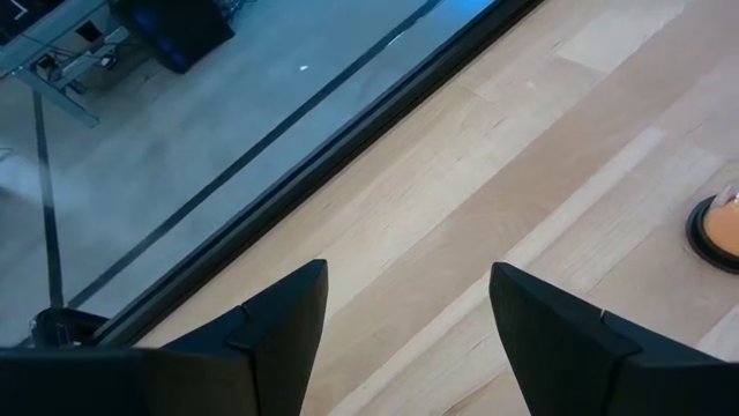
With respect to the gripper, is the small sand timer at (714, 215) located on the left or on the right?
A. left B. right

B

